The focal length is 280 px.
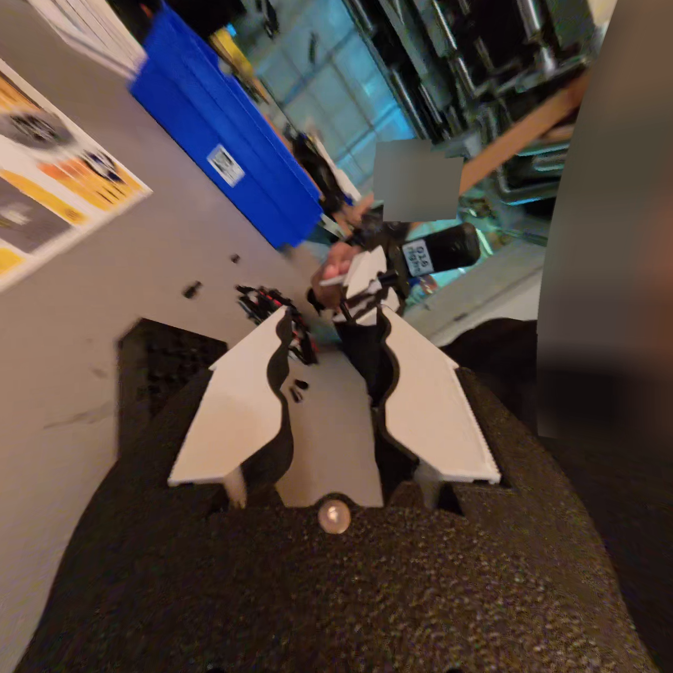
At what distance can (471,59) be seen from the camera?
11.572ft

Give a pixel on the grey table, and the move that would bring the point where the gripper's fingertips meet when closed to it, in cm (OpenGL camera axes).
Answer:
(91, 284), offset (-14.1, 1.6, -1.0)

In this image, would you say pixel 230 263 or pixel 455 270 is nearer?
pixel 230 263

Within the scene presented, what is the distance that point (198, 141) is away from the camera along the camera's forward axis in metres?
0.39

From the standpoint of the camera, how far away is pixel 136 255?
20.5 cm

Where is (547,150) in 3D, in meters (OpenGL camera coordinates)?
(1.898, 1.668, -2.538)

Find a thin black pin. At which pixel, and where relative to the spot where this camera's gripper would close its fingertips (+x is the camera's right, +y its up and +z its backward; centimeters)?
(344, 309), offset (0.6, 0.6, -6.7)

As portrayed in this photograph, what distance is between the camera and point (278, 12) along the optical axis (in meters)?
4.86

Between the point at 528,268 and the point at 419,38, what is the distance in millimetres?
3597

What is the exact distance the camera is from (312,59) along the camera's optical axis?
4.28 m

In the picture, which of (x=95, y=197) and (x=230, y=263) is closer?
(x=95, y=197)

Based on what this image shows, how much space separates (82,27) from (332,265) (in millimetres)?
447

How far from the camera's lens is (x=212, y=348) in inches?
7.02

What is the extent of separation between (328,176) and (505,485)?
5.803ft

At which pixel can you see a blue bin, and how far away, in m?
(225, 153), 0.395 m

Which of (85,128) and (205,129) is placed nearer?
(85,128)

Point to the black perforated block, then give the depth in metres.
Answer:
(164, 357), 0.145 metres

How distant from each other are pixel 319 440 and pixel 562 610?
23.2 centimetres

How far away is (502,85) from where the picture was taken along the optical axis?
122.20 inches

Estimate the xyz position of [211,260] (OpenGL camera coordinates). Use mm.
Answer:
(-127, 78, -289)

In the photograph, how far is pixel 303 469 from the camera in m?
0.22
